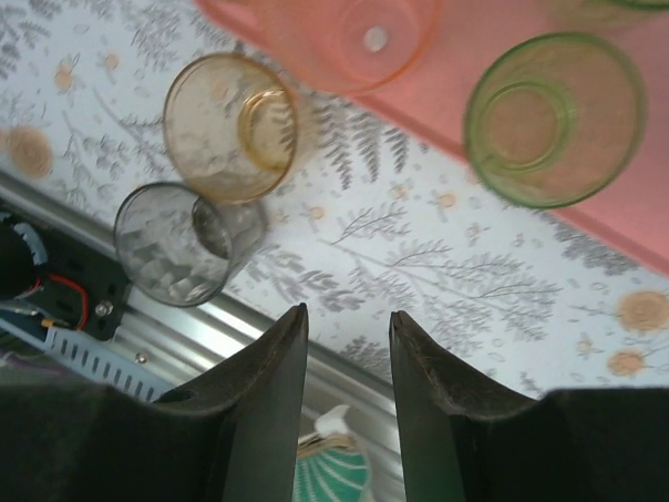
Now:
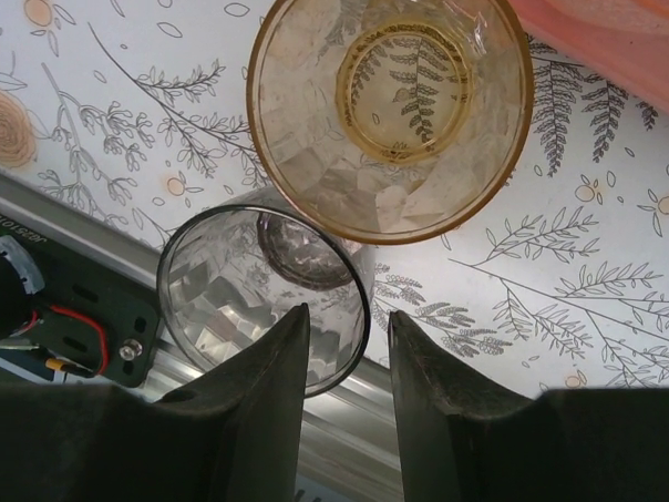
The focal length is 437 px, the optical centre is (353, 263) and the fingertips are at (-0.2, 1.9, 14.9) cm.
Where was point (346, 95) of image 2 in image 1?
[245, 132]
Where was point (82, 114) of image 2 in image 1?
[84, 143]
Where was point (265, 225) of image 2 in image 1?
[197, 214]
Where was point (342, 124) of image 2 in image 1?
[244, 149]
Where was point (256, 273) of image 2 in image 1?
[188, 245]
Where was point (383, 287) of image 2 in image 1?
[276, 260]
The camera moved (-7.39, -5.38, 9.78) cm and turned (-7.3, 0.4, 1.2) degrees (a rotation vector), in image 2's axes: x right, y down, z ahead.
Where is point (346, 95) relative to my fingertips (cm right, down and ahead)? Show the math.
In image 1: (245, 132)
Lens distortion: small
Corrected for the turn = (245, 132) rotated by (7.3, -0.4, -1.2) degrees = (233, 71)
Shift in x = 233 − 346 = -113 px
Pixels from centre = 233 − 353 = -120 px
Depth = (focal length × move right − pixels from centre × move ahead) ÷ shift = (437 × (-7.39) − (-120) × 9.78) ÷ (-113) = (-3229.43 − (-1173.6)) ÷ (-113) = -2055.83 ÷ (-113) = 18.2 cm
Right of the camera = (x − centre x) × depth ÷ focal length = (346 − 353) × 18.2 ÷ 437 = -0.3 cm
Down from the camera = (y − centre y) × depth ÷ focal length = (95 − 263) × 18.2 ÷ 437 = -7.0 cm
Offset = (right, down, depth) − fingertips = (-0.3, -7.0, 18.2) − (-0.2, 1.9, 14.9) = (-0.1, -8.9, 3.3) cm
Between the fingers? no
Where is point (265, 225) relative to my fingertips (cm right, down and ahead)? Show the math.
In image 1: (197, 214)
Lens distortion: small
Corrected for the turn = (197, 214) rotated by (7.3, -0.4, -1.2) degrees = (188, 160)
Shift in x = 188 − 265 = -77 px
Pixels from centre = 188 − 353 = -165 px
Depth = (focal length × move right − pixels from centre × move ahead) ÷ shift = (437 × (-7.39) − (-165) × 9.78) ÷ (-77) = (-3229.43 − (-1613.7)) ÷ (-77) = -1615.73 ÷ (-77) = 21.0 cm
Right of the camera = (x − centre x) × depth ÷ focal length = (265 − 353) × 21.0 ÷ 437 = -4.2 cm
Down from the camera = (y − centre y) × depth ÷ focal length = (225 − 263) × 21.0 ÷ 437 = -1.8 cm
Offset = (right, down, depth) − fingertips = (-4.2, -1.8, 21.0) − (-0.2, 1.9, 14.9) = (-4.0, -3.7, 6.1) cm
Between the fingers? no
